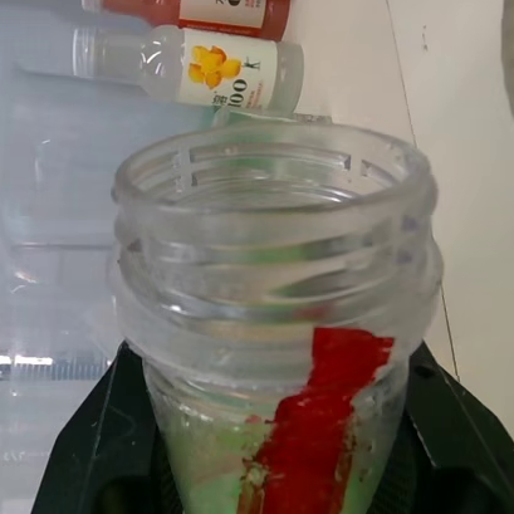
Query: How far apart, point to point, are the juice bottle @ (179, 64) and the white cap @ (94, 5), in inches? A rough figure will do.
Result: 5in
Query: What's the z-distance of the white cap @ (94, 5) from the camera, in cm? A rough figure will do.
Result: 47cm
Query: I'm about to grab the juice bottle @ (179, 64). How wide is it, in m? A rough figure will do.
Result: 0.06m
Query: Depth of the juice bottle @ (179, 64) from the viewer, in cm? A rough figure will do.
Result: 40cm
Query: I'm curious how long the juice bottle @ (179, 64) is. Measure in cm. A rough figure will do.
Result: 19cm
